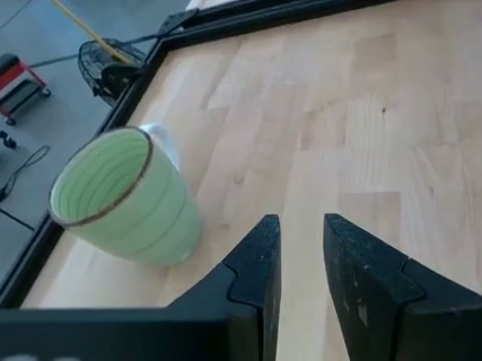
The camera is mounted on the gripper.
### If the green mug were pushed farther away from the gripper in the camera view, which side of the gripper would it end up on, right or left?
Left

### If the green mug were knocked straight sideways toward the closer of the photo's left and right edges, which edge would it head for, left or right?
Left

